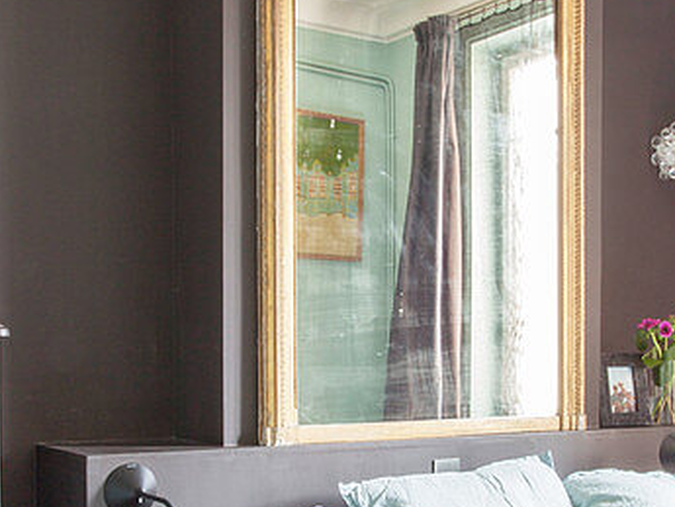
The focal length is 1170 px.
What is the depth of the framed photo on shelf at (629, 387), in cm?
337.5
